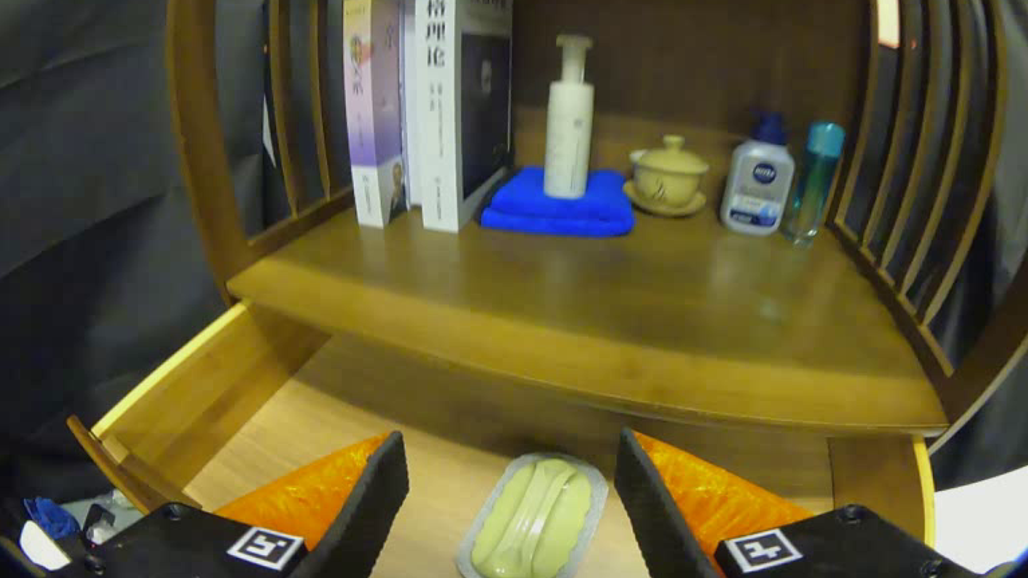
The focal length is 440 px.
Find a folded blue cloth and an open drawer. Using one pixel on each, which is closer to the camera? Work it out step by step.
Folded blue cloth: at (556, 205), depth ≈ 37.4 cm
Open drawer: at (245, 413), depth ≈ 29.0 cm
Comparison: 29.0 < 37.4
Answer: open drawer
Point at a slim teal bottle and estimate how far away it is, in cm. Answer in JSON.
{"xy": [812, 177], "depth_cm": 35.2}
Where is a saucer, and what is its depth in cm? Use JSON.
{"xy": [685, 209], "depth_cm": 40.9}
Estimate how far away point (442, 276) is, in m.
0.311
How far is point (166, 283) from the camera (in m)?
0.635
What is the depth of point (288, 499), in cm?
8.7
